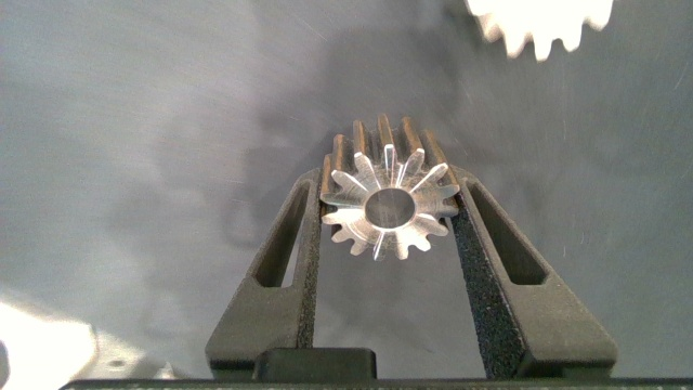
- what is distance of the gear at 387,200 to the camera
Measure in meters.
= 0.103
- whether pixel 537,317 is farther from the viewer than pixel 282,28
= No.
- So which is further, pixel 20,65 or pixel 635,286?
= pixel 635,286
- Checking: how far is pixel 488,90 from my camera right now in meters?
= 0.142
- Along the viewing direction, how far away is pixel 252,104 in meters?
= 0.145
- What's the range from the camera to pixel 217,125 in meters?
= 0.149
